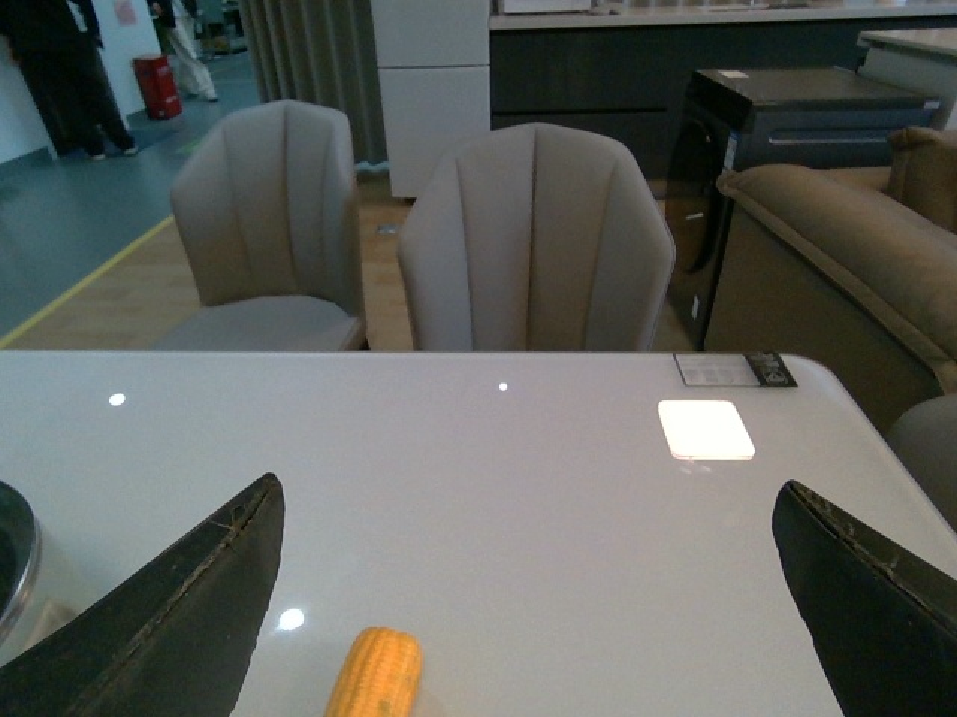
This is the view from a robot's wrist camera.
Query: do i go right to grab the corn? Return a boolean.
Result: false
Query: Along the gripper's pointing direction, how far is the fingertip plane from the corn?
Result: It's 142 mm.
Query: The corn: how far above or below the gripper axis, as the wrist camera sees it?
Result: Estimate: 278 mm down.
